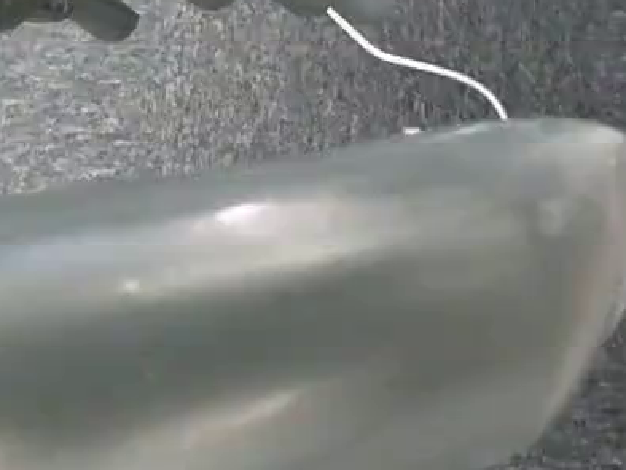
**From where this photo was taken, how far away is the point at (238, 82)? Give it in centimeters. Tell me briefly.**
74.7 centimeters.

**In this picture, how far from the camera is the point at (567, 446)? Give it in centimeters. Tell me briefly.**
67.1 centimeters or so.

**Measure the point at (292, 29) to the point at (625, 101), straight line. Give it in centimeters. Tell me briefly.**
It comes to 36.2 centimeters.

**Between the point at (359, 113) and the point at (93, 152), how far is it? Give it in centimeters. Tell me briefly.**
approx 28.8 centimeters

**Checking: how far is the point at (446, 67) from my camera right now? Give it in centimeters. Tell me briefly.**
Approximately 76.7 centimeters.

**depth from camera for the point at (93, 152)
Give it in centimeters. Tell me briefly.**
The camera is 71.6 centimeters from the point at (93, 152).

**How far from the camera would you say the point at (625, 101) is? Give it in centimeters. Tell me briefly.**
Approximately 76.9 centimeters.

